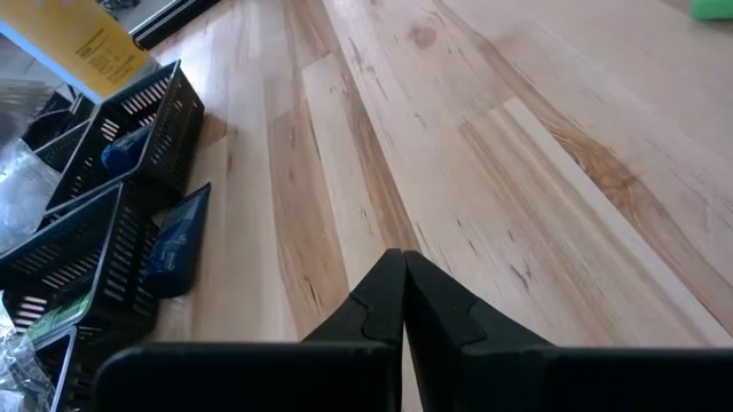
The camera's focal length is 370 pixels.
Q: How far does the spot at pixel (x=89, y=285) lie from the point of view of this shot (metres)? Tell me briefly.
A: From the viewpoint of this photo, the spot at pixel (x=89, y=285) is 0.308 m away.
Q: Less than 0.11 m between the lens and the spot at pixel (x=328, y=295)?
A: no
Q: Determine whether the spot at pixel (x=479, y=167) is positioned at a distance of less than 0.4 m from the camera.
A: yes
